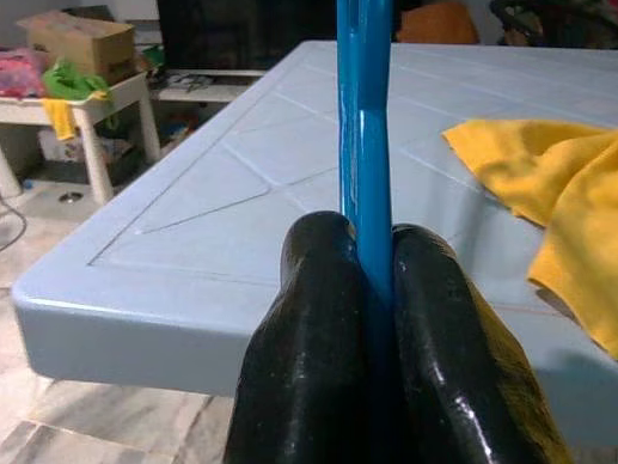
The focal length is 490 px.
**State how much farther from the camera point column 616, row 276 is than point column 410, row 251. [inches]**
5.4

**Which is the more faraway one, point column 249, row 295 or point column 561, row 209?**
point column 561, row 209

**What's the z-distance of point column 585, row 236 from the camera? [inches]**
9.5

